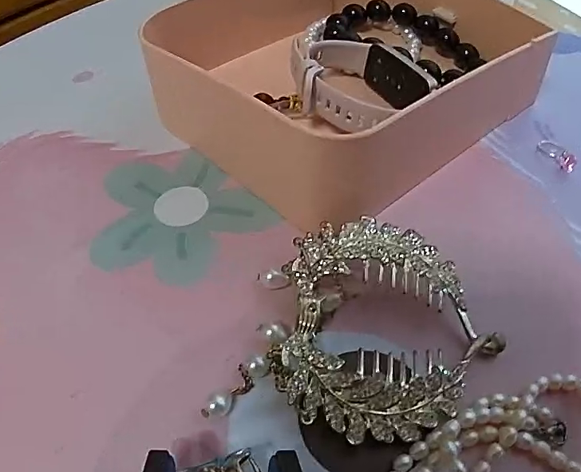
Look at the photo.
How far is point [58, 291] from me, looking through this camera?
It's roughly 16 cm from the lens.
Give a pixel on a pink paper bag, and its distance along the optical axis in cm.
The camera can't see the pink paper bag from here.
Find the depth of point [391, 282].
16 cm.
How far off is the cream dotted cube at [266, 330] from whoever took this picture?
This image doesn't seem to have a cream dotted cube in it.
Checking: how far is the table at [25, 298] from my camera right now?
I'd estimate 16 cm.
